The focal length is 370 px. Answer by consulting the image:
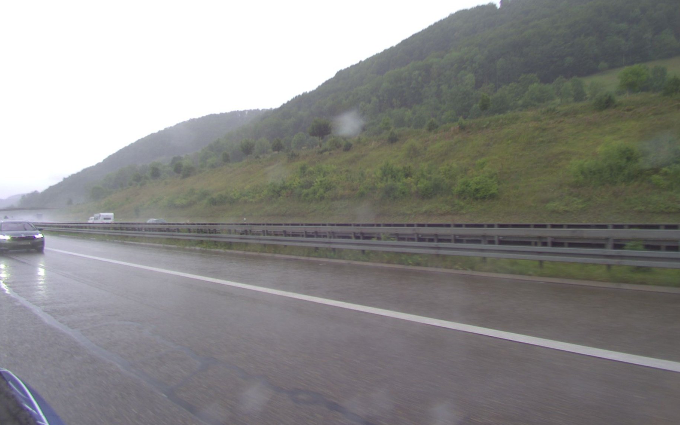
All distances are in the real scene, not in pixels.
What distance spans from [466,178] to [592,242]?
27.7 metres

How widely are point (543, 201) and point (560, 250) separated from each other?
80.7 feet

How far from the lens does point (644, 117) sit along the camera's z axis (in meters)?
39.0

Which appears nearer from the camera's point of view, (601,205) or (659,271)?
(659,271)

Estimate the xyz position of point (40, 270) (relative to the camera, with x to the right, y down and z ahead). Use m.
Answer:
(-9.16, 1.71, 11.09)

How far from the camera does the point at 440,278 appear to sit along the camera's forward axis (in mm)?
10391

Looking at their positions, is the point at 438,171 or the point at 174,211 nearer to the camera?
the point at 438,171

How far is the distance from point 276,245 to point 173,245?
8591 mm

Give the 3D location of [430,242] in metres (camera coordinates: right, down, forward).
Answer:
(2.54, 0.82, 10.57)

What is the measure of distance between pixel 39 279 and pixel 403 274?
393 inches

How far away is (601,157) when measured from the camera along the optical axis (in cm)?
3199

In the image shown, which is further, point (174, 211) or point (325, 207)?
point (174, 211)

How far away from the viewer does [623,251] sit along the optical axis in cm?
783

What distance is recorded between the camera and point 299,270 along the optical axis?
1405 cm

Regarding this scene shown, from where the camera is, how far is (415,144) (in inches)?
2089

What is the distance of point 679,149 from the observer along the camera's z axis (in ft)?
93.5

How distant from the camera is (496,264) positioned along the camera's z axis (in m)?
9.67

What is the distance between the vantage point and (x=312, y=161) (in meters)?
73.4

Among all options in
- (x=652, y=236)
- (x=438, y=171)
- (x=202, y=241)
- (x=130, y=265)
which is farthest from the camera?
(x=438, y=171)

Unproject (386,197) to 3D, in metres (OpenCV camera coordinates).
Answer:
(5.03, -1.60, 41.10)

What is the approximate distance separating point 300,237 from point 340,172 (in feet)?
132

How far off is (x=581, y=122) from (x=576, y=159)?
10.3 m

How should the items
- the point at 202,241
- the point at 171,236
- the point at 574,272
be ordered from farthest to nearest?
the point at 171,236
the point at 202,241
the point at 574,272
